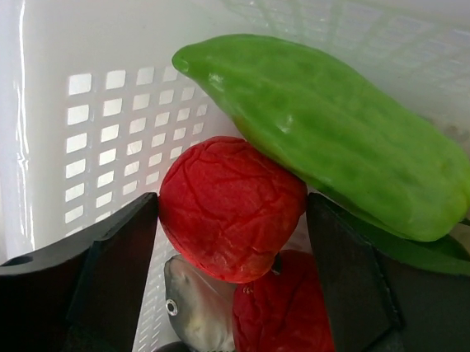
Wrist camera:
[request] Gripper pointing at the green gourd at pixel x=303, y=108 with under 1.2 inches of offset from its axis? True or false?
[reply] False
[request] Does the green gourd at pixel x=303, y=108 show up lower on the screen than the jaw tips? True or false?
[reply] False.
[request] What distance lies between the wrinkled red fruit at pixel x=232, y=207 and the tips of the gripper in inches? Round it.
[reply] From the end effector fingertips to the wrinkled red fruit at pixel x=232, y=207 it is 1 inch.
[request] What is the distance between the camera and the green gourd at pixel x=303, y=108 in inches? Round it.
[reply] The depth of the green gourd at pixel x=303, y=108 is 5 inches.
